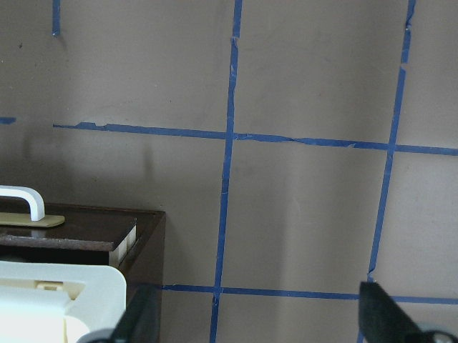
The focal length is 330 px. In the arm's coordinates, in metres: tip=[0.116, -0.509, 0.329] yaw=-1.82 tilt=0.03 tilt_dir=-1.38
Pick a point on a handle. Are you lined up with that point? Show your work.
Handle: at (29, 194)
Going straight down, the gripper lands at: (233, 188)
Gap right in the image ≈ -0.225 m
Gap up in the image ≈ 0.018 m
Image right, in the arm's axes = (cos(yaw), sin(yaw)) = (cos(-1.82), sin(-1.82)) = (-0.247, -0.969)
Image up, in the arm's axes = (-sin(yaw), cos(yaw)) = (0.969, -0.247)
Move = gap right × image right + gap up × image up = -0.225 × (-0.247, -0.969) + 0.018 × (0.969, -0.247) = (0.073, 0.214) m
Target = tip + move = (0.116, -0.509) + (0.073, 0.214) = (0.189, -0.295) m
Length of the move = √(0.073² + 0.214²) = 0.226 m
Lined up (within 0.02 m)? 0.226 ≥ 0.02, so no
